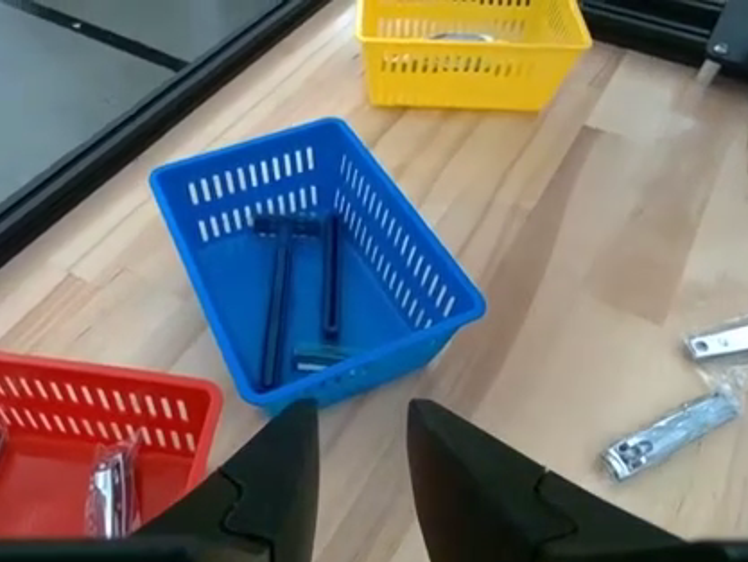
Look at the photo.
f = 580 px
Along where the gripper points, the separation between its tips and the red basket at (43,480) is 5.1 inches.
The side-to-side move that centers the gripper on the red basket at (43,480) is 5.3 inches to the left.
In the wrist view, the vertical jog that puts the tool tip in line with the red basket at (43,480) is 4.0 inches down.
